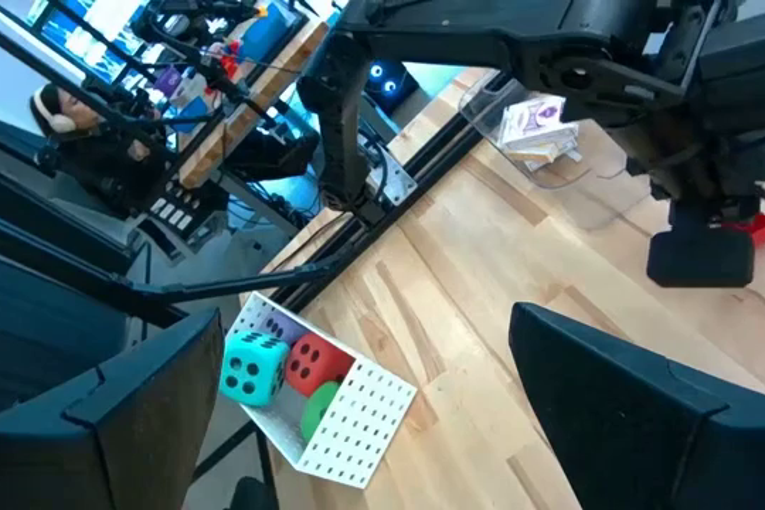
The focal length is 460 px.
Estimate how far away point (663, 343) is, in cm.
43.3
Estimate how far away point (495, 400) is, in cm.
51.7
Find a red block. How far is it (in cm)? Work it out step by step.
Position in the image: (318, 363)
Edge pixels: (300, 391), (329, 344)
Apparent size = √((329 − 300)² + (391 − 344)²) = 55 px
Physical size ≈ 7.3 cm
Depth = focal length × physical size / apparent size = 460 × 7.3 / 55 = 61.1 cm
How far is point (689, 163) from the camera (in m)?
0.322
